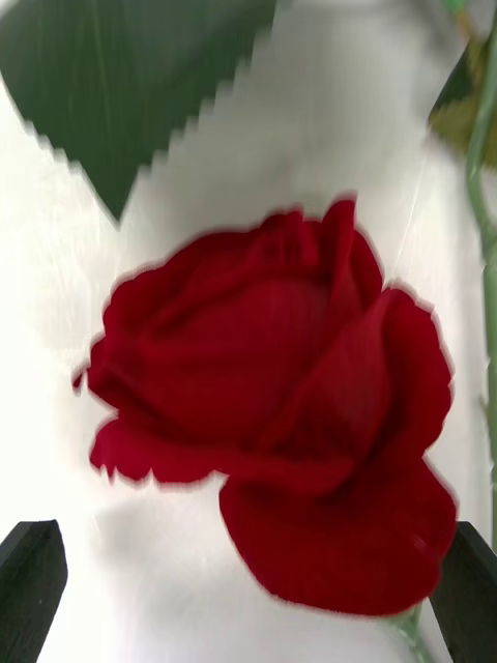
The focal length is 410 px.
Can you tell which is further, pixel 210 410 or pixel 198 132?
pixel 198 132

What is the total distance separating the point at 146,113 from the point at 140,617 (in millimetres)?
151

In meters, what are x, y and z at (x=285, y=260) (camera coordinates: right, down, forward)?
(0.008, -0.015, 0.086)

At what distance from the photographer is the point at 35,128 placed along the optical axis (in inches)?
3.20

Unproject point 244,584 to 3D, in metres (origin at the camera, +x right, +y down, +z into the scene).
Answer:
(-0.001, 0.087, 0.138)

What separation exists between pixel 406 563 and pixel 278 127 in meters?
0.13

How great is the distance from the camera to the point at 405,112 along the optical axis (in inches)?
5.37

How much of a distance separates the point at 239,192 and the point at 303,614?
0.481 feet

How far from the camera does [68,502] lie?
13.2 centimetres

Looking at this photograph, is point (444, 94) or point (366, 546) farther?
point (444, 94)

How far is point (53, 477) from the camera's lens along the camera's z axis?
5.17 inches

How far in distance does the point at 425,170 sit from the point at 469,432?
0.305 ft

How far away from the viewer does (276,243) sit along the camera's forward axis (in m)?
0.09

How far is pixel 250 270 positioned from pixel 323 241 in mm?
19

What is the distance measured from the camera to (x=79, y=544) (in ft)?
0.44

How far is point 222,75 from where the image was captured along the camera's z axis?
0.07 metres

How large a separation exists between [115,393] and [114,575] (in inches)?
3.37

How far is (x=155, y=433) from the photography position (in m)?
0.08

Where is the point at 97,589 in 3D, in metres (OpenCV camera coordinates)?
(-0.049, 0.086, 0.134)

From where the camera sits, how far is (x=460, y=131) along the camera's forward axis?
0.412 feet
